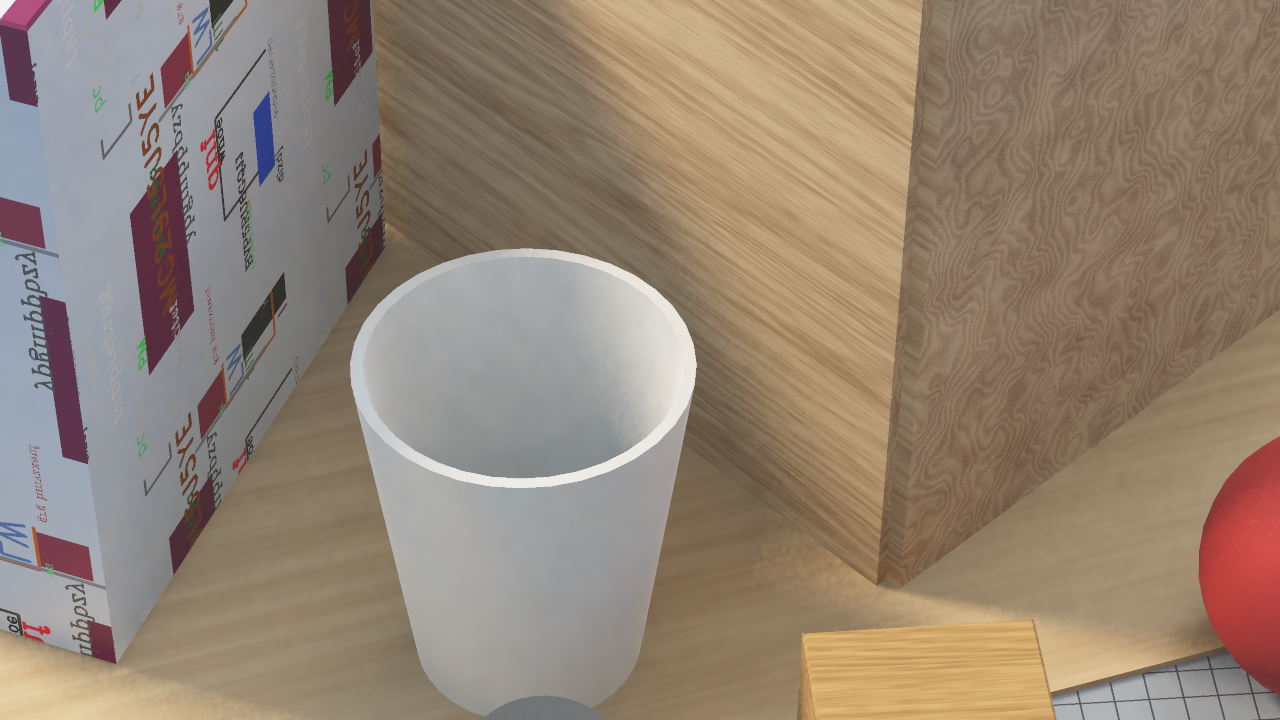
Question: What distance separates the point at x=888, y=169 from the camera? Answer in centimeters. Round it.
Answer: 82

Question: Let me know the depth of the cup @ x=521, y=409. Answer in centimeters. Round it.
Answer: 88

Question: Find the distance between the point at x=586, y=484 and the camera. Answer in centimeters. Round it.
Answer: 80

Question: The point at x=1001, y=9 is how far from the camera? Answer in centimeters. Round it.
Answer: 79

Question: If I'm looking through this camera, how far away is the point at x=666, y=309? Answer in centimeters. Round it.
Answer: 84

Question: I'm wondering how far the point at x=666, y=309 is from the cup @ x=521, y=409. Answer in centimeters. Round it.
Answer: 6

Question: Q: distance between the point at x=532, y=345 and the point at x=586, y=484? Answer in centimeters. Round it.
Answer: 8

